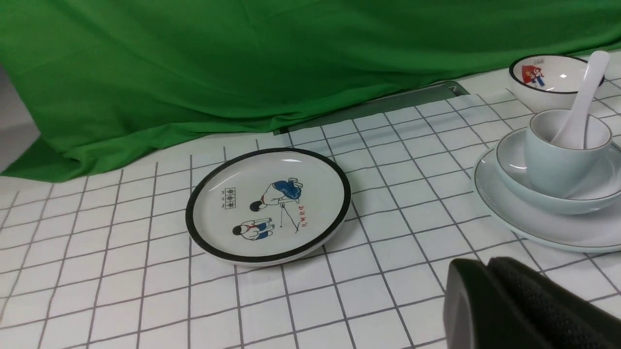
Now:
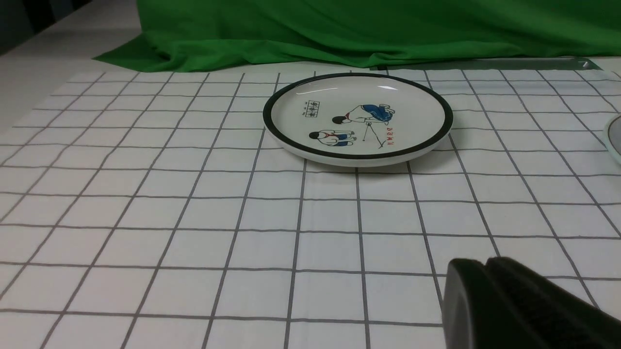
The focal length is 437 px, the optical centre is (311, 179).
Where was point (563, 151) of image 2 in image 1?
[443, 198]
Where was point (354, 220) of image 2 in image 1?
[287, 319]
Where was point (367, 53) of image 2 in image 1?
[268, 117]
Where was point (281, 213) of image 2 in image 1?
[224, 328]
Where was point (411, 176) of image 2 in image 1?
[327, 256]
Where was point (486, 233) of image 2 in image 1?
[393, 305]
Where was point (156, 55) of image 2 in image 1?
[65, 159]
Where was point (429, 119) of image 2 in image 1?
[331, 193]
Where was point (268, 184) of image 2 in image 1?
[206, 298]
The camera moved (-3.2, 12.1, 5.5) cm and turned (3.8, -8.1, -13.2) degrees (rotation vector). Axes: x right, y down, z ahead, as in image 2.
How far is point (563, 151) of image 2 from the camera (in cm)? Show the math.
Same point in image 1: (443, 198)
Lens distortion: small
With the camera's turn undone = (443, 198) rotated by (-3.8, 8.1, 13.2) degrees = (503, 268)
Disparity in y = 268 - 151 = 117 px
Pixels from centre = 268 - 179 = 89 px
Depth = (focal length · move down - pixels from centre · move ahead) / disparity = (437 · 12.1 - 89 · 5.5) / 117 = (5287.7 - 489.5) / 117 = 4798.2 / 117 = 41.0 cm
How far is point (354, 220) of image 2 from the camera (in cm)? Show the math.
Same point in image 1: (287, 319)
Lens distortion: small
With the camera's turn undone = (287, 319) rotated by (-3.8, 8.1, 13.2) degrees = (313, 349)
Disparity in y = 349 - 220 = 129 px
Pixels from centre = 349 - 179 = 170 px
Depth = (focal length · move down - pixels from centre · move ahead) / disparity = (437 · 12.1 - 170 · 5.5) / 129 = (5287.7 - 935) / 129 = 4352.7 / 129 = 33.7 cm
